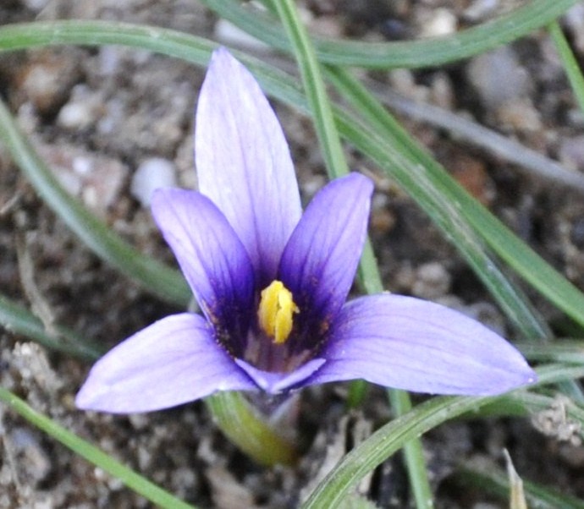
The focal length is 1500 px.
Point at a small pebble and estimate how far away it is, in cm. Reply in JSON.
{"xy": [494, 74], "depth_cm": 9.0}
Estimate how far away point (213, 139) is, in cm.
6.8
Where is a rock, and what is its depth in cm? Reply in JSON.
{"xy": [86, 174], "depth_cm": 8.4}
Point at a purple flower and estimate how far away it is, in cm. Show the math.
Location: (283, 282)
Edges: (154, 208), (503, 391)
Apparent size = sqrt((503 - 154)^2 + (391 - 208)^2) = 394 px
Physical size: about 1.7 cm
Depth = focal length * physical size / apparent size = 1500 * 1.7 / 394 = 6.5 cm
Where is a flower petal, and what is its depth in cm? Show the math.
Location: (245, 161)
Edges: (217, 50), (272, 278)
Apparent size = sqrt((272 - 217)^2 + (278 - 50)^2) = 235 px
Physical size: about 1.1 cm
Depth = focal length * physical size / apparent size = 1500 * 1.1 / 235 = 7.0 cm
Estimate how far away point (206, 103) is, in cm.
6.7
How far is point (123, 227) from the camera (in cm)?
8.4
